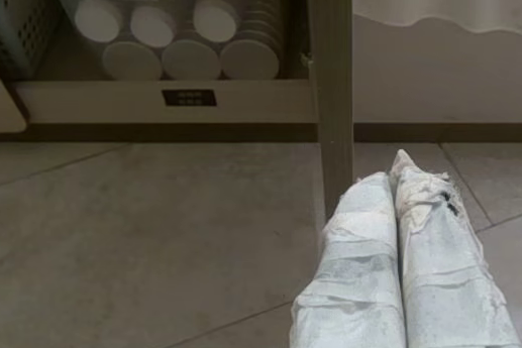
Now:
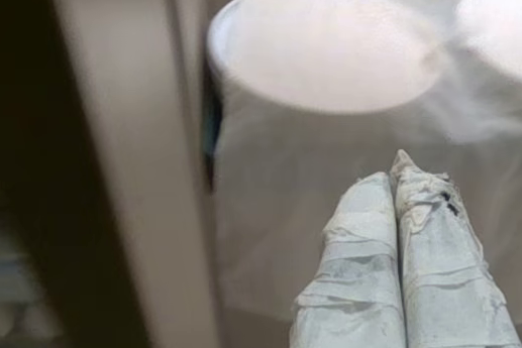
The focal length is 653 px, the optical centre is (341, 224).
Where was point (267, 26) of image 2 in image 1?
out of view
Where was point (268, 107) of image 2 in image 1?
out of view
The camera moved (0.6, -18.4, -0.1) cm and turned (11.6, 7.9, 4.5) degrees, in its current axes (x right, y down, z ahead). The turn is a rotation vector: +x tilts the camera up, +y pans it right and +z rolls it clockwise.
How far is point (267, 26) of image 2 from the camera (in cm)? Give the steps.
In image 1: out of view, so can't triangulate
Depth ≈ 70.3 cm
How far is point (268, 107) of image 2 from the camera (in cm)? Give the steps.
In image 1: out of view, so can't triangulate
Depth ≈ 62.8 cm
